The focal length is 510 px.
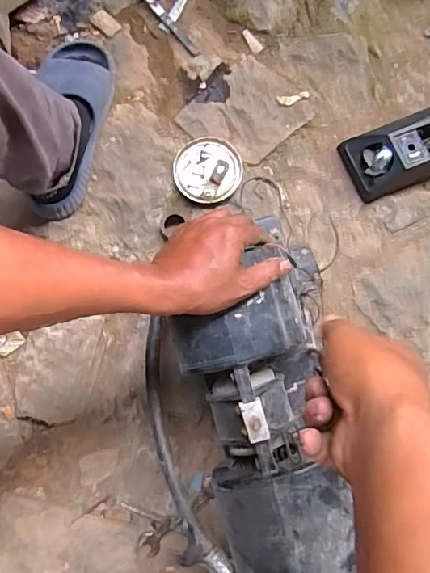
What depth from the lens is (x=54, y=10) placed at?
787 millimetres

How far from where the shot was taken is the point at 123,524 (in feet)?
2.400

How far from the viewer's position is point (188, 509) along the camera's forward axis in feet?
1.863

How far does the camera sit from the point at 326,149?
2.675 ft

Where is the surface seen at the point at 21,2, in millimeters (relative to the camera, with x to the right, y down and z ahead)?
(-304, -446, 746)

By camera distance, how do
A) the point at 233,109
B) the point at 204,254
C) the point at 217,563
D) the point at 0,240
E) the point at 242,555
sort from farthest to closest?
the point at 233,109 → the point at 217,563 → the point at 242,555 → the point at 204,254 → the point at 0,240

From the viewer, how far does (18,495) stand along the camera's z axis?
713mm

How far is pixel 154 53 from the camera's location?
2.647 ft

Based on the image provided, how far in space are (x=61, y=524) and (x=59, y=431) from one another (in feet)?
0.403

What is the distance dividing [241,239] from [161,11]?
0.562 metres

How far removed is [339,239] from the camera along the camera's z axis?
2.630ft

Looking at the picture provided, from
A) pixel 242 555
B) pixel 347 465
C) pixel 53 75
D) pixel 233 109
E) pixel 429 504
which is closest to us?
pixel 429 504

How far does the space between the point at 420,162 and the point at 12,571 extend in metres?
0.811

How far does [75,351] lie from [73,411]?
0.084 metres

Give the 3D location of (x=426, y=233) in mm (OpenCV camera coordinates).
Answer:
(329, -86, 817)

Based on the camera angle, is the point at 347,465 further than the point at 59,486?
No

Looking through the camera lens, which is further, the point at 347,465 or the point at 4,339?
the point at 4,339

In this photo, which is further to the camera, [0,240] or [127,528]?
[127,528]

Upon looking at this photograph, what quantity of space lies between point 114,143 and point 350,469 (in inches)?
25.02

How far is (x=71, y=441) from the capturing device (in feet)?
2.410

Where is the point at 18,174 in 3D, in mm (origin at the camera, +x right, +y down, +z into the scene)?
(-244, -140, 604)

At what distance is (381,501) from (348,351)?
0.094 metres

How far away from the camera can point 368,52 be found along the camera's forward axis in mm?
826
